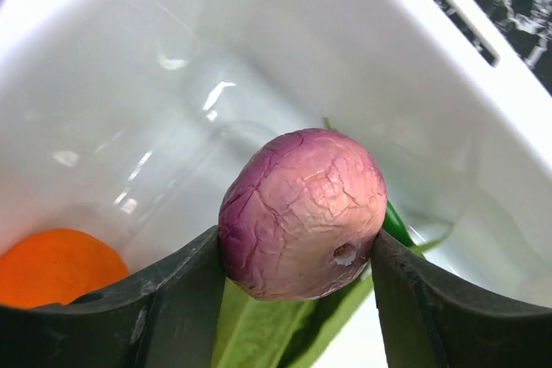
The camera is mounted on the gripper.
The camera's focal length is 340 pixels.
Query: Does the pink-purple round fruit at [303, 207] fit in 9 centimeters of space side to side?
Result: Yes.
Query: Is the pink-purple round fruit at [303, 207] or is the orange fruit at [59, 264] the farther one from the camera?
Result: The orange fruit.
